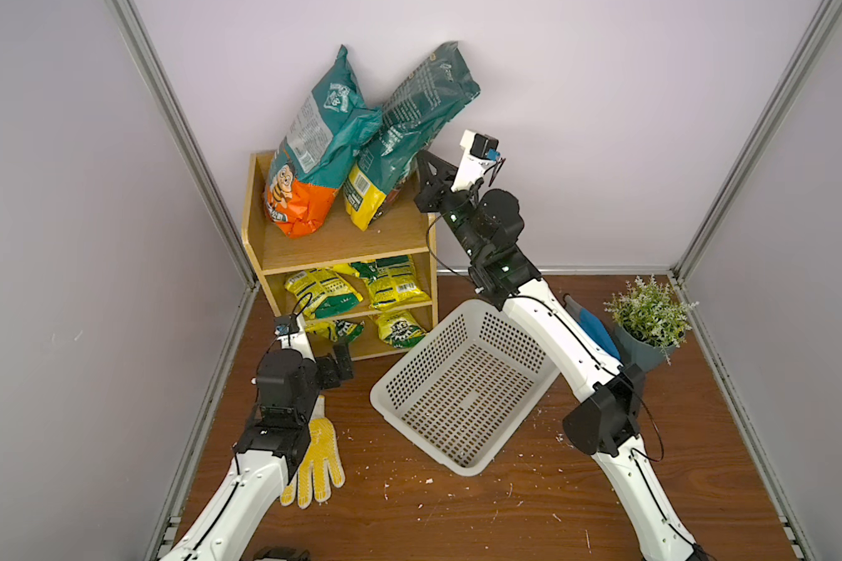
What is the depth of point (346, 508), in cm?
84.9
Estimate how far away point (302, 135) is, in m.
0.772
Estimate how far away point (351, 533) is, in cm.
82.8
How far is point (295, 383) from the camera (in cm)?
63.4
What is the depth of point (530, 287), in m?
0.668
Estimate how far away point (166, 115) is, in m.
0.902
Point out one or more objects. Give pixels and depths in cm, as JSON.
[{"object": "potted green plant", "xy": [651, 321], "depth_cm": 91.4}]
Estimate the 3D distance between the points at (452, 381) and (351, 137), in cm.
54.9
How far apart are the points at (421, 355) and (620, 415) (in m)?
0.439
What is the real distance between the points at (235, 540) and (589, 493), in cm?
65.0
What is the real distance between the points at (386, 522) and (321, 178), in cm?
62.8
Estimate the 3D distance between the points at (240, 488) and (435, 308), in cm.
54.0
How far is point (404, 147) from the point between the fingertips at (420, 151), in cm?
3.1
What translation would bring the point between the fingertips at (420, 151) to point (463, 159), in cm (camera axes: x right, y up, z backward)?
6.7, -3.5, 6.7
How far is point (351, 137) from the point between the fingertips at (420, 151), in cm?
11.3
